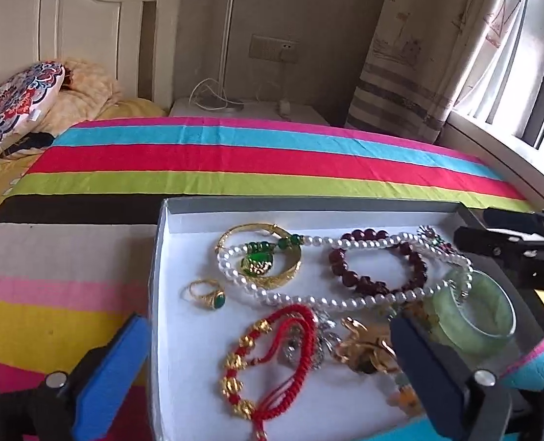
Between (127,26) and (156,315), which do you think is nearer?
(156,315)

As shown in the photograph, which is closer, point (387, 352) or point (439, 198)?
point (387, 352)

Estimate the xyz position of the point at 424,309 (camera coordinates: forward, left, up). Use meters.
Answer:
(0.188, -0.108, -0.062)

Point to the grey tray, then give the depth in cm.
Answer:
[154, 303], 13.7 cm

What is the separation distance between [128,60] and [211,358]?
1040 mm

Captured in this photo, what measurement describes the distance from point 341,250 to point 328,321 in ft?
0.22

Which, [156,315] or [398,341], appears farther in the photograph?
[156,315]

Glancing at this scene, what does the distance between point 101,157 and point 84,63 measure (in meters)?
0.77

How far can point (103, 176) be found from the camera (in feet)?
0.90

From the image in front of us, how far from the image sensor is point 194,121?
41.4cm

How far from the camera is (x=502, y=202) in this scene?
39.8 centimetres

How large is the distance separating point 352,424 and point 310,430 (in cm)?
2.4

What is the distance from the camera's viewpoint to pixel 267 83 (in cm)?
103.2

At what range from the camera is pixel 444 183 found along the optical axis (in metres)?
0.40

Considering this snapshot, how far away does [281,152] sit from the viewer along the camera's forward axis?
1.216ft

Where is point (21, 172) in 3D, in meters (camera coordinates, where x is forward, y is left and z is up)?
(0.537, 0.602, 0.125)

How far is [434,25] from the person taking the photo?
64.4cm

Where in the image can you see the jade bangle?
(474,310)

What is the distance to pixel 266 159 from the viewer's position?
1.142 ft
